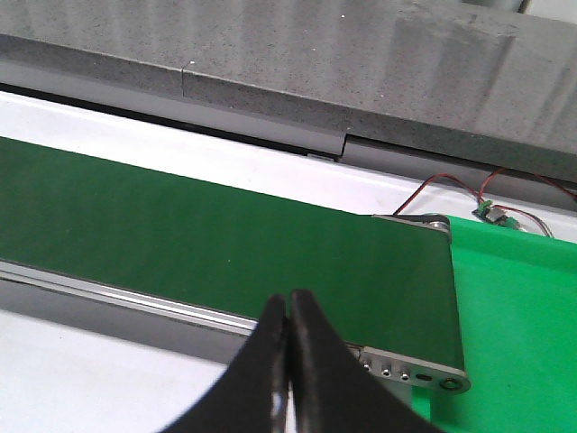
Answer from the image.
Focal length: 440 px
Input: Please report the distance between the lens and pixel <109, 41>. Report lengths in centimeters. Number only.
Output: 62.8
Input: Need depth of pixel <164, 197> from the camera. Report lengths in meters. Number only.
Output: 0.429
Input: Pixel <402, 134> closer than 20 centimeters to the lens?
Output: Nope.
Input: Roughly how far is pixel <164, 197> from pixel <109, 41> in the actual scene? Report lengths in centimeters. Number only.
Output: 32.5
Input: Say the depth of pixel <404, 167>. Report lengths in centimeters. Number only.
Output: 61.5
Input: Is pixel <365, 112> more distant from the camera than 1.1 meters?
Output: Nope.
